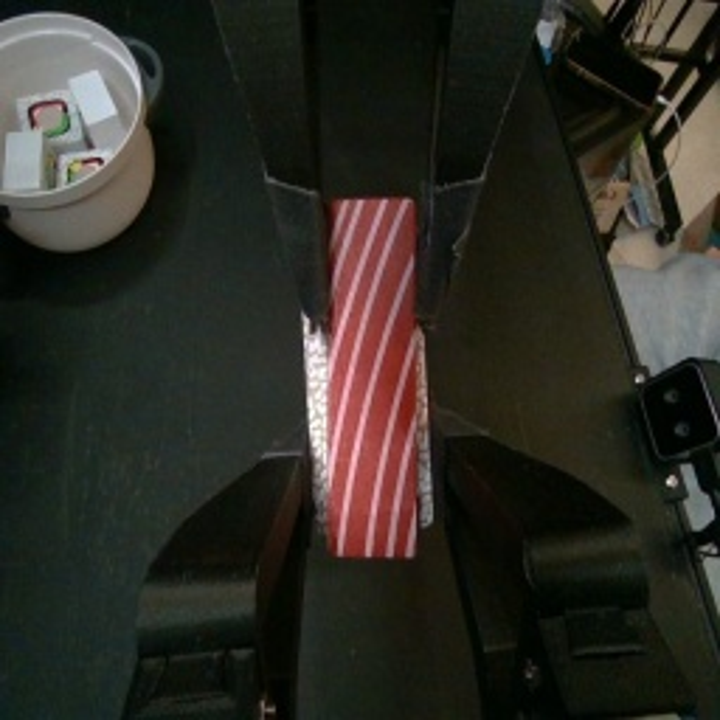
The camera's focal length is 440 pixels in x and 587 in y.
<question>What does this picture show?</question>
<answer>A black gripper holds a red object with pale diagonal stripes above a dark table, with a light-coloured bucket of small boxes off to one side.</answer>
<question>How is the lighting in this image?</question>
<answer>Fairly dim</answer>
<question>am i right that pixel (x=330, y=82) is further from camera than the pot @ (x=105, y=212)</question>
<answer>yes</answer>
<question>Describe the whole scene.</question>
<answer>A black gripper is closed around a red, pale-striped object with silvery patterned material on both sides of it, over a dark tabletop. At the upper left is a pale round container holding several small white boxes or blocks, some with coloured markings. Beyond the table's right edge are a small black device, a cable and some clutter on the floor.</answer>
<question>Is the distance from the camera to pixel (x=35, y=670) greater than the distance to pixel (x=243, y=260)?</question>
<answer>no</answer>
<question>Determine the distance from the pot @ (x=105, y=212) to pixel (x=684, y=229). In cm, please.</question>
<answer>164.8cm</answer>
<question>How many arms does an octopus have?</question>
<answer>Eight</answer>
